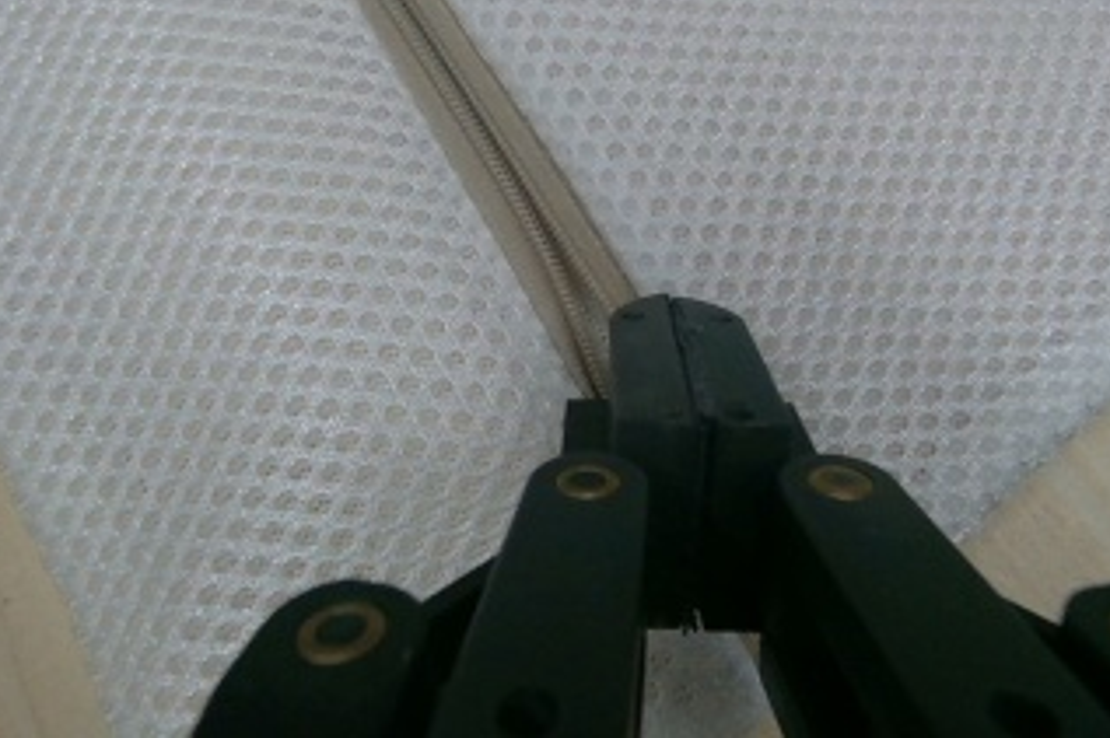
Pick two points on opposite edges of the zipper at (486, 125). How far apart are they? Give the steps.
Real span ≈ 1.3 cm
Edges: (447, 148), (516, 108)
Span in the image = √((516 - 447)² + (148 - 108)²) = 80 px
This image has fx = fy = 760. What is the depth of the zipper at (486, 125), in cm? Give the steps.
Depth = focal length × real span / span in the image = 760 × 1.3 / 80 = 12.3 cm
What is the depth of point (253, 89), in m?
0.12
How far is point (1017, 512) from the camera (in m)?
0.11
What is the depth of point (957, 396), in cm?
11.1
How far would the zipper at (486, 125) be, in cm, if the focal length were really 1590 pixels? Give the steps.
Depth = focal length × real span / span in the image = 1590 × 1.3 / 80 = 25.8 cm
